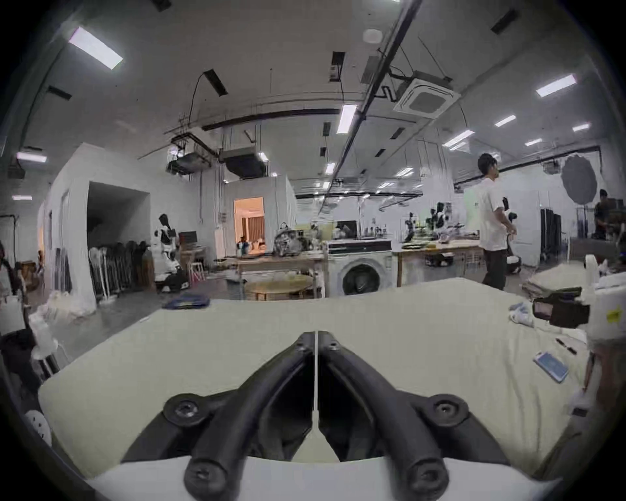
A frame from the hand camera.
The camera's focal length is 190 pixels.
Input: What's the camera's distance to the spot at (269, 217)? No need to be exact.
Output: Measured from the camera, the spot at (269, 217) is 648 centimetres away.
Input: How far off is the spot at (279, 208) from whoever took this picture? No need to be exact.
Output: Relative to the camera, the spot at (279, 208) sits at a depth of 648 centimetres.
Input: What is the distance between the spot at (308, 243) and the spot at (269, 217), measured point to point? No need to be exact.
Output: Straight-line distance, the spot at (308, 243) to the spot at (269, 217): 391 centimetres.
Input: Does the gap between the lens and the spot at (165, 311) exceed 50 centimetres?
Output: yes
